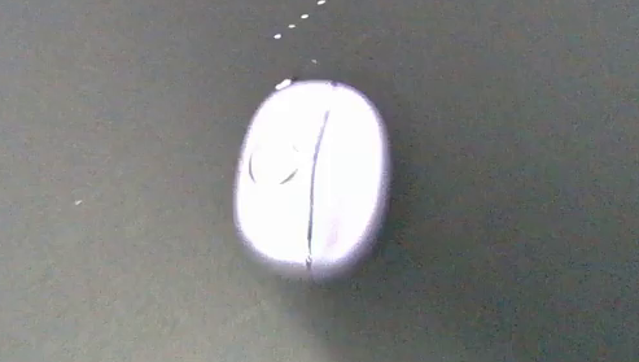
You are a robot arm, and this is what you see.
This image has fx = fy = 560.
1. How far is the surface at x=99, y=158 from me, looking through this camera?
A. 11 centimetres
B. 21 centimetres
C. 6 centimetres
B
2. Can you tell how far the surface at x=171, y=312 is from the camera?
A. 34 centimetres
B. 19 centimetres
B
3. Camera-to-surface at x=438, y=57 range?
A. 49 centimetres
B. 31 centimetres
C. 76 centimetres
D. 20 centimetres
D
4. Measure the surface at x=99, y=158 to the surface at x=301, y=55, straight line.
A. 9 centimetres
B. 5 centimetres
A
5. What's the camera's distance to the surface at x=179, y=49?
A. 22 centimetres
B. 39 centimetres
A
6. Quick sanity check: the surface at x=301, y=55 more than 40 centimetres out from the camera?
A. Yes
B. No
B
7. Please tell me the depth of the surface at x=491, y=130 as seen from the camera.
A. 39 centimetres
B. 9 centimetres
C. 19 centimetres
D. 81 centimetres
C
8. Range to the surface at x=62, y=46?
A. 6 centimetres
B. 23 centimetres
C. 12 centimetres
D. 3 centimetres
B
